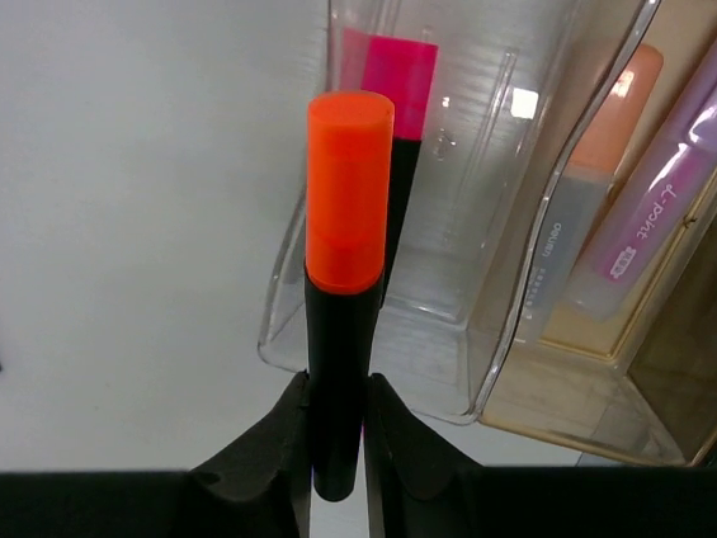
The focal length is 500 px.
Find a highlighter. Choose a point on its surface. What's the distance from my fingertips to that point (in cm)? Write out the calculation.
Where the fingertips would meet: at (338, 383), depth ≈ 14.9 cm
Highlighter: at (703, 123), depth ≈ 16.8 cm
Forward = object depth - fingertip depth = 16.8 - 14.9 = 1.9 cm
Right of the fingertips ≈ 12.4 cm
Down from the fingertips ≈ -8.5 cm
Distance = √(forward² + right² + down²) = √(1.9² + 12.4² + (-8.5)²) = 15.2 cm
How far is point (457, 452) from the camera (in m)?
0.09
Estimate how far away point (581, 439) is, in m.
0.18
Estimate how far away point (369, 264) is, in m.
0.10
